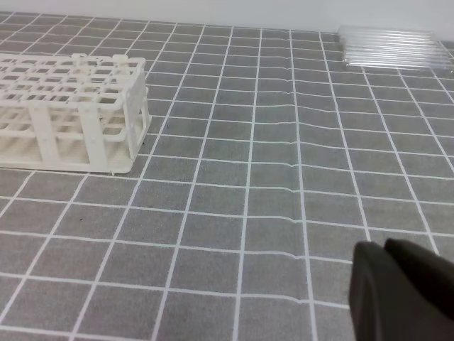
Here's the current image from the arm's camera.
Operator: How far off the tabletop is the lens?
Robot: about 23 cm
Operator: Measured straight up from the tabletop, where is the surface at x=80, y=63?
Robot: about 6 cm
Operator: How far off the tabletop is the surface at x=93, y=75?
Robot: about 6 cm
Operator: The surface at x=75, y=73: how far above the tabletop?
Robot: about 6 cm
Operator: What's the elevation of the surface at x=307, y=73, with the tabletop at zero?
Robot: about 0 cm
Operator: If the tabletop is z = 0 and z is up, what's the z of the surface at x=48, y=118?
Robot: about 5 cm
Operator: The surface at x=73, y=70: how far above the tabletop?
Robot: about 6 cm
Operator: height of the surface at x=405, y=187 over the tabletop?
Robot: about 0 cm
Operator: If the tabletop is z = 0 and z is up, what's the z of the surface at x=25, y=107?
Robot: about 6 cm
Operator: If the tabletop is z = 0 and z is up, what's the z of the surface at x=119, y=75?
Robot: about 6 cm
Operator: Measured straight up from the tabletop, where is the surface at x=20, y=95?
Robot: about 6 cm
